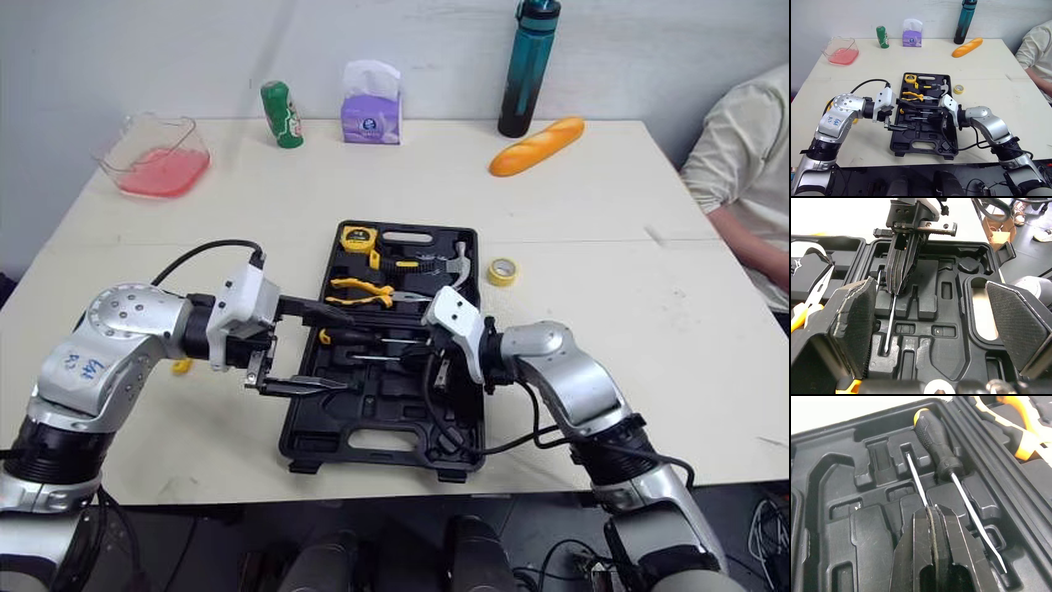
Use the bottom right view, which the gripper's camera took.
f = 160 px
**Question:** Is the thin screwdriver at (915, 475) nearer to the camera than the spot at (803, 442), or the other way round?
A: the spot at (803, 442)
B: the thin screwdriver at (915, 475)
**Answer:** B: the thin screwdriver at (915, 475)

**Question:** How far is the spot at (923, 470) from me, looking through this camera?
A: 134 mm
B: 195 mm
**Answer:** A: 134 mm

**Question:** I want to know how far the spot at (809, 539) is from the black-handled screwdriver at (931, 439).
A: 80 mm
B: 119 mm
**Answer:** B: 119 mm

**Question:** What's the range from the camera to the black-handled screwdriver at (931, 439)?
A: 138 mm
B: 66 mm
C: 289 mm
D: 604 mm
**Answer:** A: 138 mm

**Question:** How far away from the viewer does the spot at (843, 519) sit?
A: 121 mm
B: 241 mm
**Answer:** A: 121 mm

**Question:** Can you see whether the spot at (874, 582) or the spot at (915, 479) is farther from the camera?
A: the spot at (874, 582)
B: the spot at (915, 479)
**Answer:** B: the spot at (915, 479)

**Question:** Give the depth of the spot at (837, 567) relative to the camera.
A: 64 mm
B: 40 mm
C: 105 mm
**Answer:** C: 105 mm

